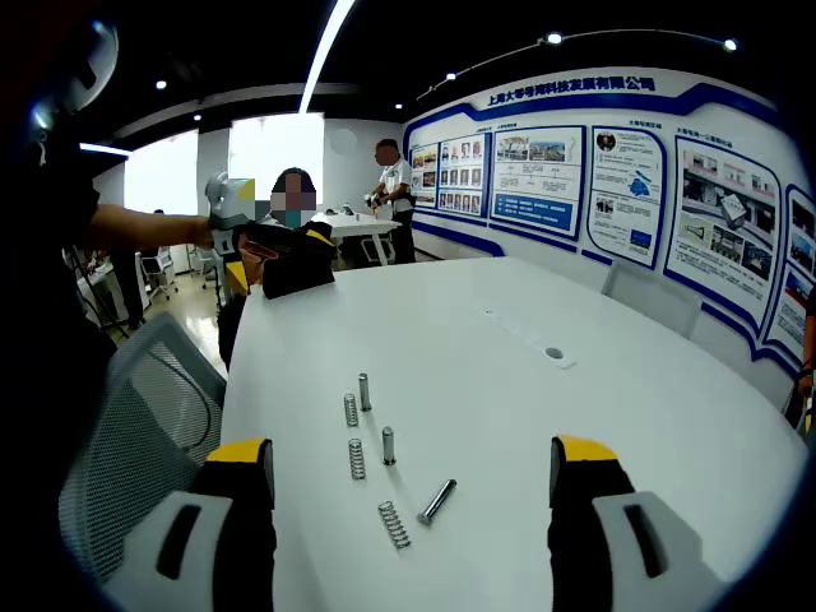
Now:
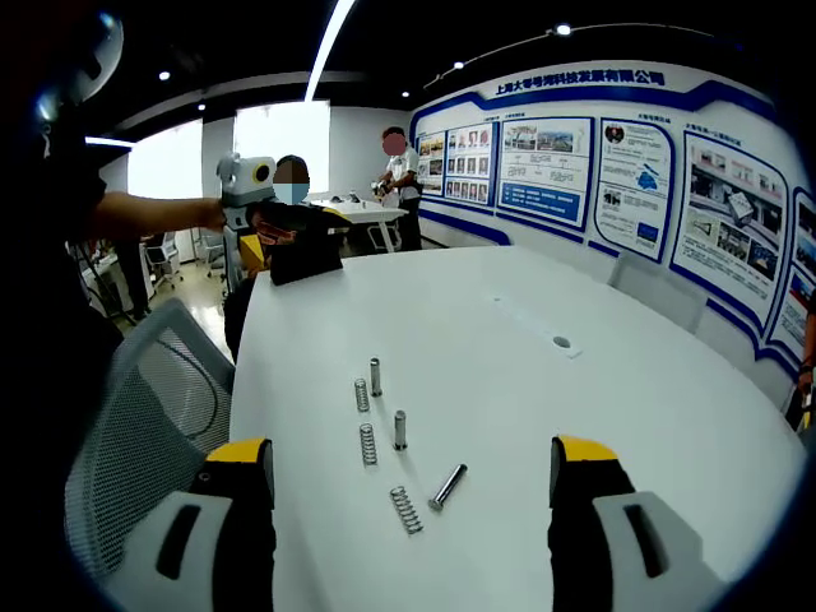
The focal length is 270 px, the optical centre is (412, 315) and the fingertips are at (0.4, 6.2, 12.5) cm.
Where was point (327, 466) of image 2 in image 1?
[316, 479]
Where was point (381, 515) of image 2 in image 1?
[370, 528]
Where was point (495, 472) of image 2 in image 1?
[488, 483]
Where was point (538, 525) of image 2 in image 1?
[535, 529]
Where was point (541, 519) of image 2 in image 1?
[539, 520]
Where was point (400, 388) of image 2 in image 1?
[390, 401]
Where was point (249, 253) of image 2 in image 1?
[233, 279]
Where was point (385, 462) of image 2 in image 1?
[374, 477]
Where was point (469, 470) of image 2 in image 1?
[459, 485]
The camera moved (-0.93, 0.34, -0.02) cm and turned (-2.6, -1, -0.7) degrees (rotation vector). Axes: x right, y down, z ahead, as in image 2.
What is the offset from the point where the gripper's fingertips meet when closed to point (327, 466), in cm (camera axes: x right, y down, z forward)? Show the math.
In image 1: (316, 479)
Lens distortion: too large to triangulate
Estimated depth ~ 25.4 cm
Right of the camera ~ -9.5 cm
Down from the camera ~ 16.7 cm
From the fingertips = (right, down, depth) - fingertips = (-9.5, 16.7, 25.4) - (0.4, 6.2, 12.5) = (-9.9, 10.5, 12.9) cm
Would the fingertips close on that exact spot? no
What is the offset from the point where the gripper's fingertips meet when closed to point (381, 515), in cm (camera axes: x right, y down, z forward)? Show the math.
In image 1: (370, 528)
Lens distortion: too large to triangulate
Estimated depth ~ 20.7 cm
Right of the camera ~ -3.0 cm
Down from the camera ~ 19.4 cm
From the fingertips = (right, down, depth) - fingertips = (-3.0, 19.4, 20.7) - (0.4, 6.2, 12.5) = (-3.4, 13.2, 8.2) cm
Would the fingertips close on that exact spot? no
